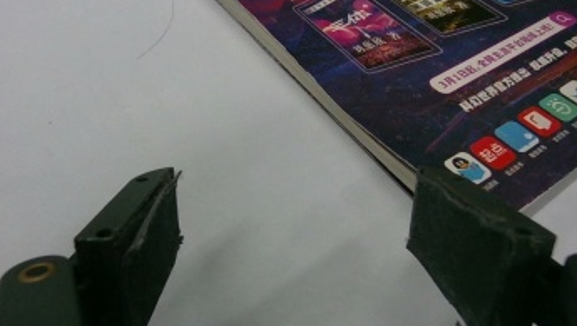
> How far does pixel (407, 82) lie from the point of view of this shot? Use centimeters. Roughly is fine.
16
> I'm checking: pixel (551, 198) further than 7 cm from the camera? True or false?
true
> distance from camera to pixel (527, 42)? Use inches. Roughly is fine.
7
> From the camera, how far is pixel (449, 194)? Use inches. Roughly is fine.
3
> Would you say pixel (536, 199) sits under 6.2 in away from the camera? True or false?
true
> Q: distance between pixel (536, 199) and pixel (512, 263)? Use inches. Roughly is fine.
3
